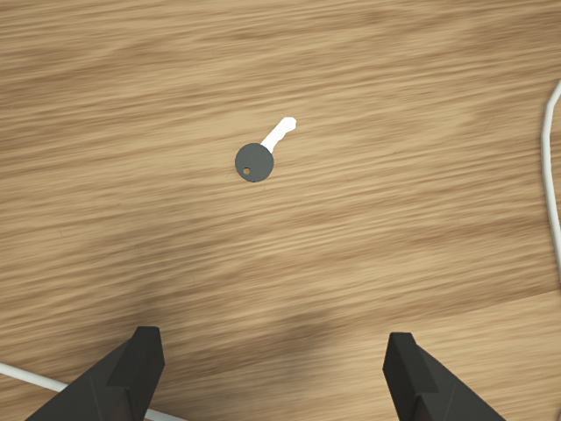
The Euclidean distance from the point at (182, 377) to the key located at (261, 153) measures 13.5 centimetres.
The key located at (261, 153) is at a depth of 18.9 centimetres.
The range from the camera to the point at (110, 39) is 18.5 centimetres.
